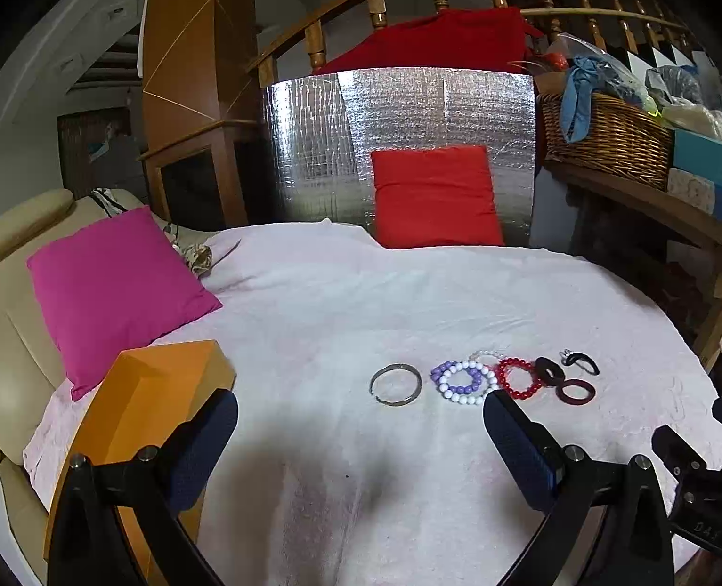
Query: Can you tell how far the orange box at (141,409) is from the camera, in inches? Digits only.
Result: 11.9
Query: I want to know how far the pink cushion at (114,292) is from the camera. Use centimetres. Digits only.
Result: 40.9
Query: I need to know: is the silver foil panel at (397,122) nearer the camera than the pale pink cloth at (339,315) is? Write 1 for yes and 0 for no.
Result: 0
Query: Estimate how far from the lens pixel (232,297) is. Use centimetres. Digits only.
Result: 61.4
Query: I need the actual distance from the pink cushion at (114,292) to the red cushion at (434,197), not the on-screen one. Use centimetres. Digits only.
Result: 87.8
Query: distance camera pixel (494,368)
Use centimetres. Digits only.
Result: 32.7
